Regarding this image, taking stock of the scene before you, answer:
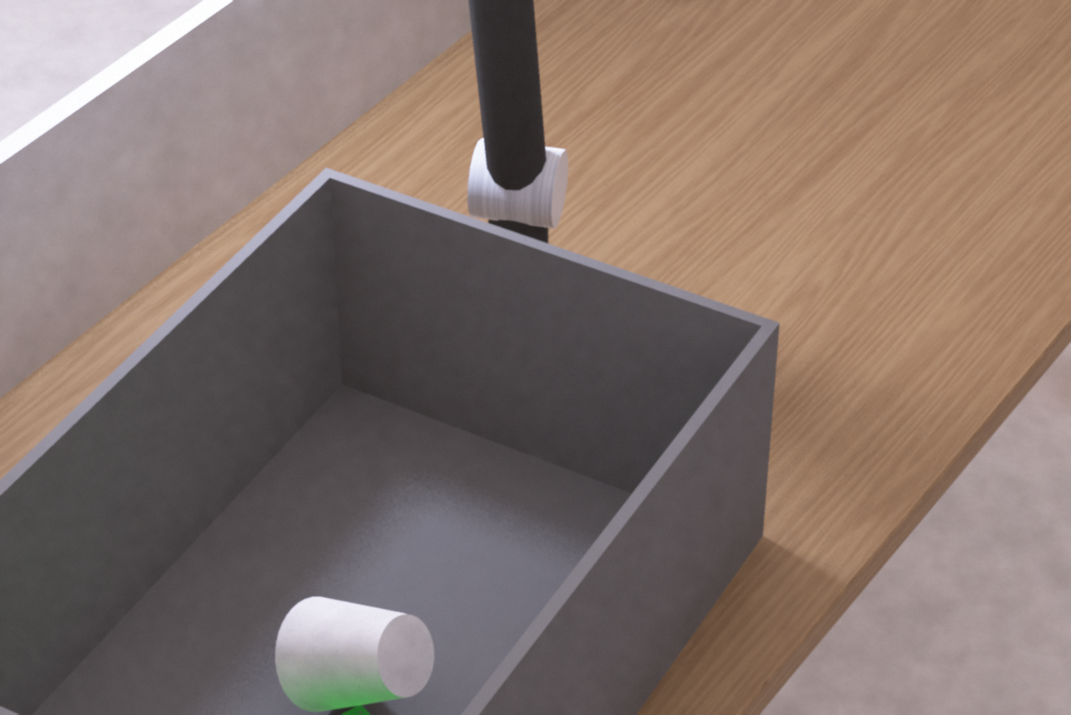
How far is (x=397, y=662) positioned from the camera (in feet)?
6.305

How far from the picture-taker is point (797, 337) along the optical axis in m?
2.333

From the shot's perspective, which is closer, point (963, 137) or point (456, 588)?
point (456, 588)

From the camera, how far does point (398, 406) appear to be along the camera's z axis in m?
2.258

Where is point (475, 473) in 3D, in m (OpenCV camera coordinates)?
(-0.049, 0.095, 2.195)

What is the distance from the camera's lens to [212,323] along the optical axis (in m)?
2.046

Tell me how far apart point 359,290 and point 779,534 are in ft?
1.298

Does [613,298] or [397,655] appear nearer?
[397,655]

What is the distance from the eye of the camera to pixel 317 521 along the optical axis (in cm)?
215.2

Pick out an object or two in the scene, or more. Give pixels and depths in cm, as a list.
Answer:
- cup [351,655]: 191.9 cm

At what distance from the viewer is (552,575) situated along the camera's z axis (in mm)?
2105

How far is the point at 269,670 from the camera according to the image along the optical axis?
2.027 meters

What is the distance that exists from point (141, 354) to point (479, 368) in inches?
12.66

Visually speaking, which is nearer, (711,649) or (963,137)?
(711,649)

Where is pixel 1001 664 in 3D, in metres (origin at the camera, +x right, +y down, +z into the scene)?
(0.542, 0.357, 3.125)

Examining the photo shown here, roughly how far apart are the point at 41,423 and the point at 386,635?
473 millimetres

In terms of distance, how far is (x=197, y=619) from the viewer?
2068 mm

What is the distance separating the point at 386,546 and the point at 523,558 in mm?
109
